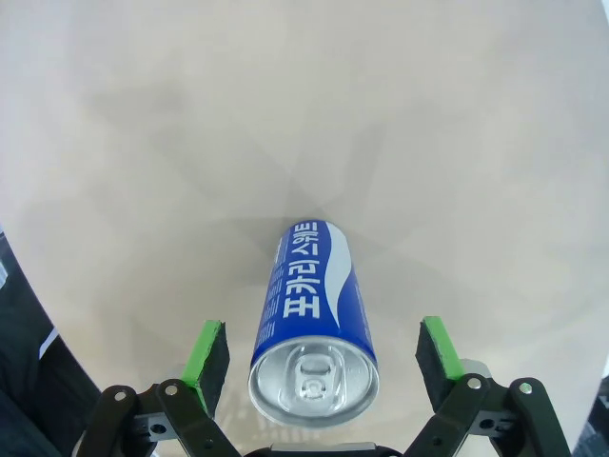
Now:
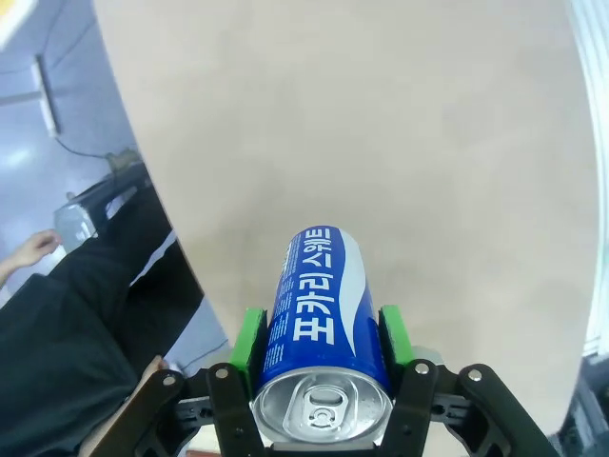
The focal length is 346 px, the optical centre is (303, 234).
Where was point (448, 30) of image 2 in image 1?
out of view
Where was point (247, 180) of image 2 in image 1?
[120, 243]
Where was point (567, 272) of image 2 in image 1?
[592, 322]
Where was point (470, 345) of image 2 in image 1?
hidden
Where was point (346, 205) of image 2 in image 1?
hidden
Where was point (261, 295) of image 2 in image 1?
hidden
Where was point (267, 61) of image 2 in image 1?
[133, 44]
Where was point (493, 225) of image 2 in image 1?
[508, 281]
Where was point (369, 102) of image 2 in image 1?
[307, 97]
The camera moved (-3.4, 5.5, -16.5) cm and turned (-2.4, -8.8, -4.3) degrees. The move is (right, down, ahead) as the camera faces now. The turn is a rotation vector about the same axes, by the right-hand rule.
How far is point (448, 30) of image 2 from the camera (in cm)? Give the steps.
Match in image 1: out of view, so can't triangulate
Estimated depth ≈ 31.1 cm
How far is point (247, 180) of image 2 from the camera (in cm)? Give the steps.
Match in image 1: (120, 243)
Lens distortion: too large to triangulate
Estimated depth ≈ 42.9 cm
